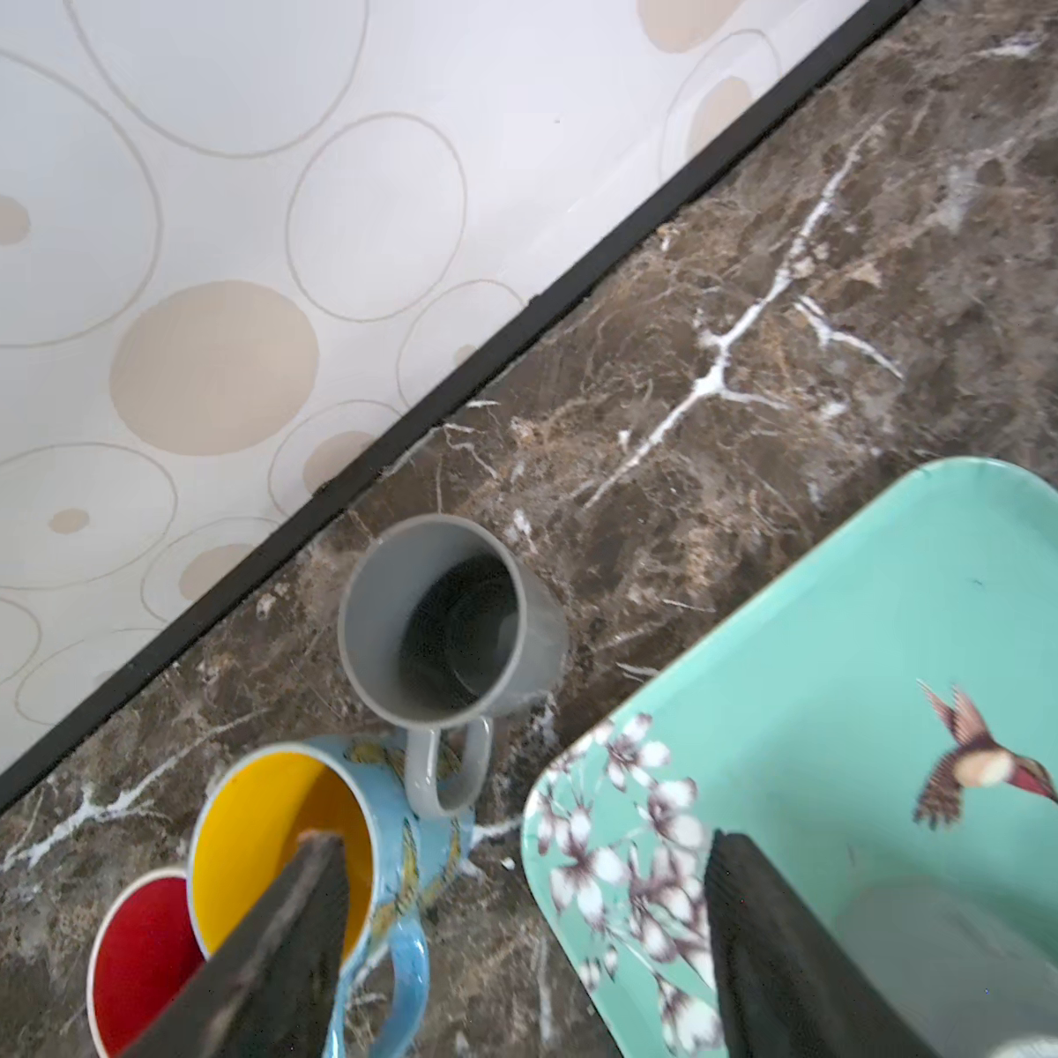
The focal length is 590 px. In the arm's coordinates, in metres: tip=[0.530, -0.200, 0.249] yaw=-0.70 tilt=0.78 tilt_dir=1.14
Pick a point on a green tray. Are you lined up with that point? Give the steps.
Green tray: at (785, 740)
Going straight down, the gripper lands at: (639, 755)
Offset right in the picture ≈ 0.072 m
Offset up in the picture ≈ 0.008 m
Picture right, in the arm's axes = (cos(yaw), sin(yaw)) = (cos(-0.70), sin(-0.70)) = (0.765, -0.644)
Picture up, in the arm's axes = (-sin(yaw), cos(yaw)) = (0.644, 0.765)
Move = offset right × picture right + offset up × picture up = 0.072 × (0.765, -0.644) + 0.008 × (0.644, 0.765) = (0.060, -0.040) m
Goal = tip + move = (0.530, -0.200) + (0.060, -0.040) = (0.590, -0.240) m
Distance to move = √(0.060² + (-0.040)²) = 0.072 m
Lined up (within 0.02 m)? 0.072 ≥ 0.02, so no
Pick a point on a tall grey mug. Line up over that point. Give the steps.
Tall grey mug: at (426, 597)
Going straight down, the gripper lands at: (639, 755)
Offset right in the picture ≈ -0.094 m
Offset up in the picture ≈ 0.071 m
Picture right, in the arm's axes = (cos(yaw), sin(yaw)) = (cos(-0.70), sin(-0.70)) = (0.765, -0.644)
Picture up, in the arm's axes = (-sin(yaw), cos(yaw)) = (0.644, 0.765)
Move = offset right × picture right + offset up × picture up = -0.094 × (0.765, -0.644) + 0.071 × (0.644, 0.765) = (-0.026, 0.115) m
Goal = tip + move = (0.530, -0.200) + (-0.026, 0.115) = (0.504, -0.085) m
Distance to move = √((-0.026)² + 0.115²) = 0.118 m
Lined up before moving (within 0.02 m)? 0.118 ≥ 0.02, so no
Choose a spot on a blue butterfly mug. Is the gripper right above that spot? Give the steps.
Blue butterfly mug: at (279, 784)
Going straight down, the gripper lands at: (639, 755)
Offset right in the picture ≈ -0.145 m
Offset up in the picture ≈ -0.007 m
Picture right, in the arm's axes = (cos(yaw), sin(yaw)) = (cos(-0.70), sin(-0.70)) = (0.765, -0.644)
Picture up, in the arm's axes = (-sin(yaw), cos(yaw)) = (0.644, 0.765)
Move = offset right × picture right + offset up × picture up = -0.145 × (0.765, -0.644) + (-0.007) × (0.644, 0.765) = (-0.115, 0.088) m
Goal = tip + move = (0.530, -0.200) + (-0.115, 0.088) = (0.415, -0.112) m
Distance to move = √((-0.115)² + 0.088²) = 0.145 m
Lined up (within 0.02 m)? 0.145 ≥ 0.02, so no
